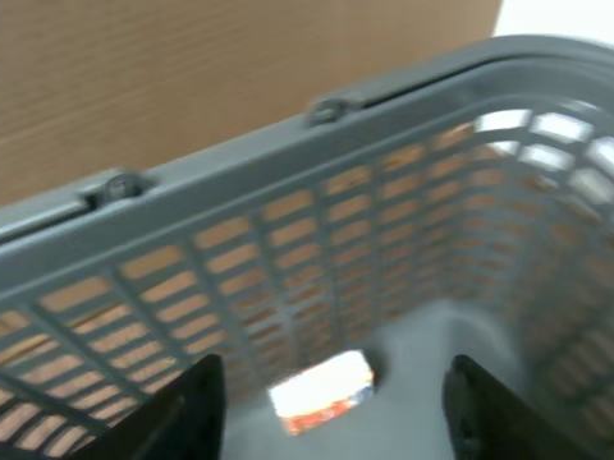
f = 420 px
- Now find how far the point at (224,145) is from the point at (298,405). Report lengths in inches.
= 8.1
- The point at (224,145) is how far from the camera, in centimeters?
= 18.8
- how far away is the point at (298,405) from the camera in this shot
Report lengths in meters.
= 0.304
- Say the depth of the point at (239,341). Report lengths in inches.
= 11.2
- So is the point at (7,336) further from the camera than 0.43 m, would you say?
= No
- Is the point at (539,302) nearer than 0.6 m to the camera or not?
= Yes
